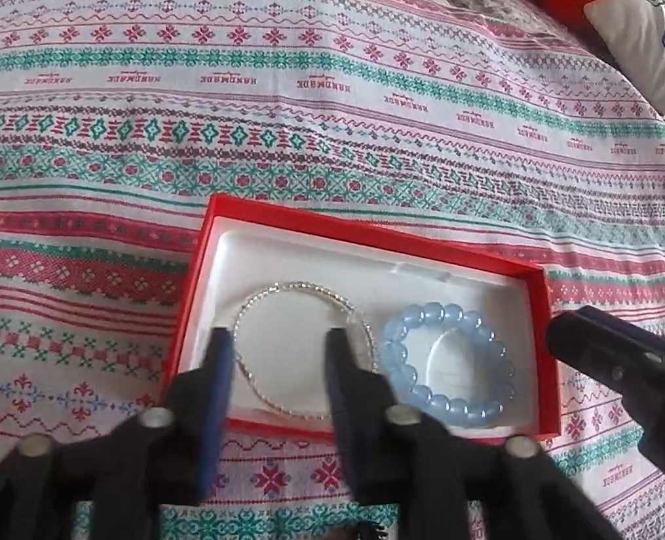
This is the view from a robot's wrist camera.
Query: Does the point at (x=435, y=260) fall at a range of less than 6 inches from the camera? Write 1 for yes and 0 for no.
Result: 0
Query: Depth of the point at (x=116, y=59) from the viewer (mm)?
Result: Roughly 244 millimetres from the viewpoint.
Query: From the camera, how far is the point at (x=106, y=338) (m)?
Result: 0.17 metres from the camera.
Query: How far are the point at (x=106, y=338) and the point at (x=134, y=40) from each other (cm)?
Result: I'd say 23 centimetres.
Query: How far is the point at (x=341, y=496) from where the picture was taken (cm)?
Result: 17 centimetres from the camera.
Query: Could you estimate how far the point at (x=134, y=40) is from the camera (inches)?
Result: Somewhere near 10 inches.
